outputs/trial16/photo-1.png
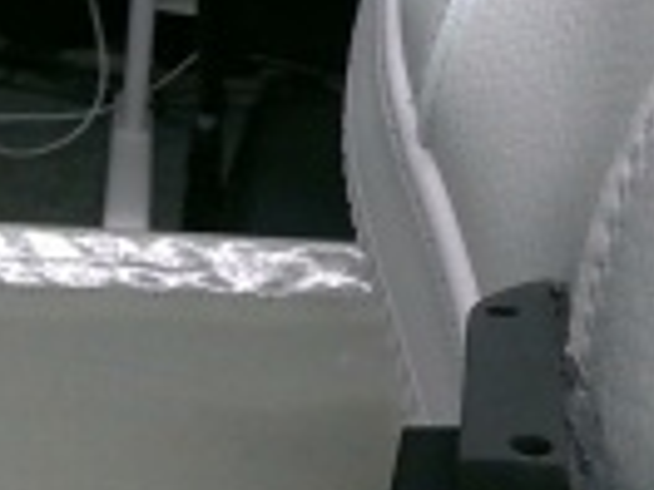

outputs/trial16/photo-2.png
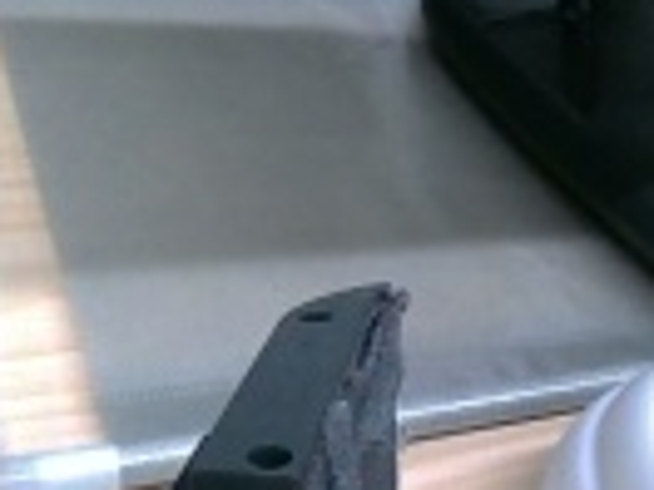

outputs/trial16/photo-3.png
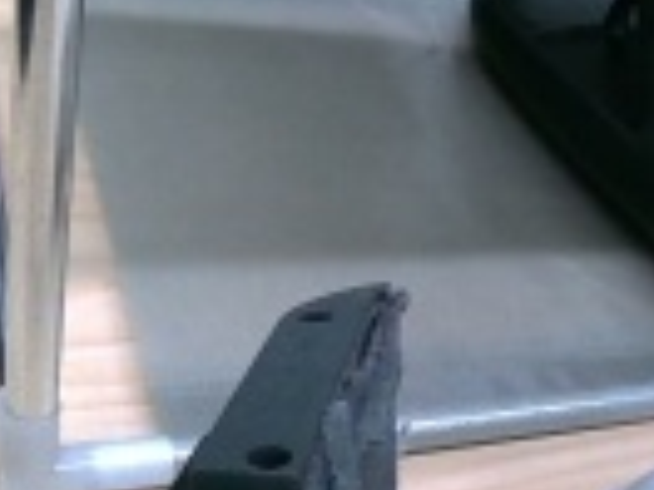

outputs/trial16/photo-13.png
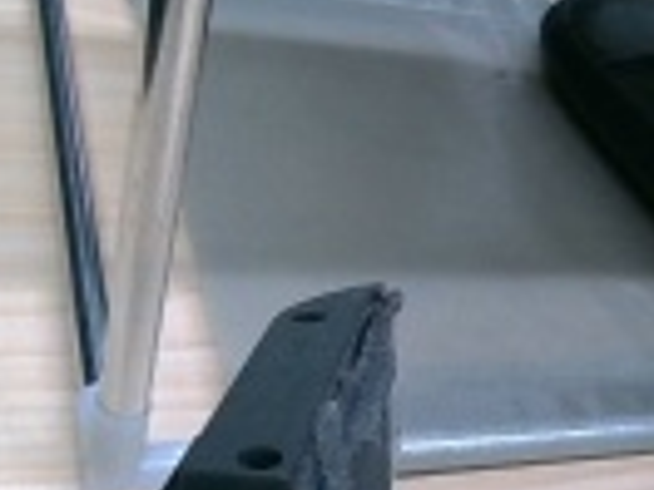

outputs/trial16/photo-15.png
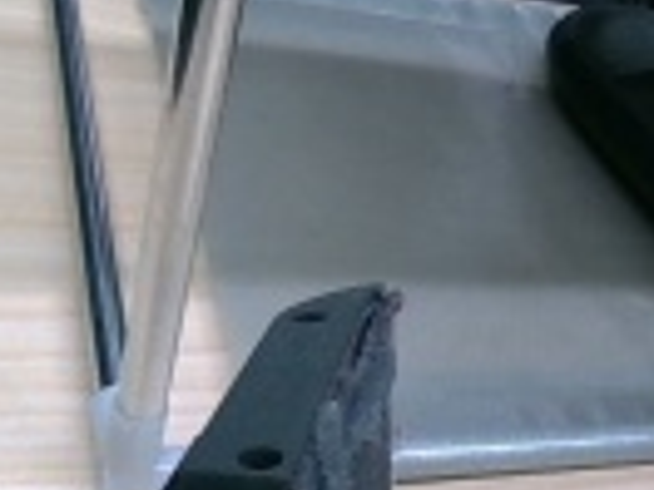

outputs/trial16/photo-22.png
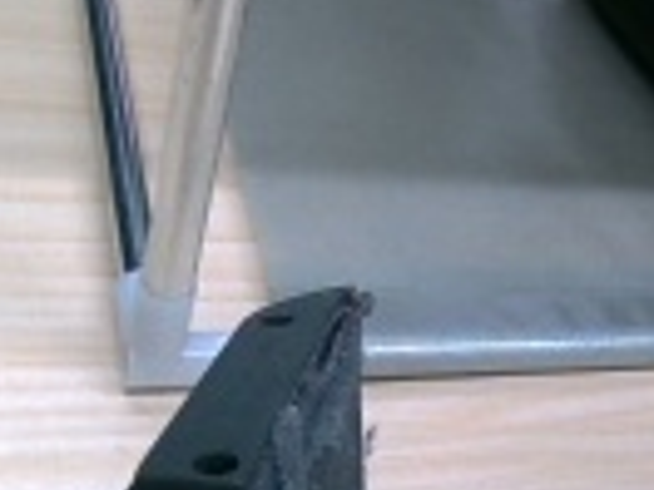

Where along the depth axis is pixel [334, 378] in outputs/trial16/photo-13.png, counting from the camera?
Around 0.088 metres.
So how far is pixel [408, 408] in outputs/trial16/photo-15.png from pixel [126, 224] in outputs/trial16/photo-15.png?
approx 0.096 metres
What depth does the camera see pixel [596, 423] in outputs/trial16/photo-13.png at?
Depth: 0.276 metres.
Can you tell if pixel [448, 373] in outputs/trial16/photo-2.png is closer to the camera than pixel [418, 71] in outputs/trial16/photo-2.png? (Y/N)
Y
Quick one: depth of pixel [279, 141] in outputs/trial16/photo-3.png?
It's 0.359 metres away.
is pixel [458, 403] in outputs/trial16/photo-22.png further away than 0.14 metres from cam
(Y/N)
Y
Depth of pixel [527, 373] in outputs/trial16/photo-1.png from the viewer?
Depth: 0.087 metres.
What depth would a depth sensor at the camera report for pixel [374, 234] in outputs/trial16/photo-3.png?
0.328 metres or so.
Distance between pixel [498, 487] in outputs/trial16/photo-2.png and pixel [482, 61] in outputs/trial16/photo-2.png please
Roughly 0.185 metres in a straight line.
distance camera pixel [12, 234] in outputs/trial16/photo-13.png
Somewhere near 0.304 metres.
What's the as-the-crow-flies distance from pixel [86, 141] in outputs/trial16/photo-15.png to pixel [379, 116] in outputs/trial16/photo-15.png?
That's roughly 0.106 metres.
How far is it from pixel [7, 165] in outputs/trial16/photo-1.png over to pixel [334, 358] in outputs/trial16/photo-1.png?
Somewhere around 1.627 metres.
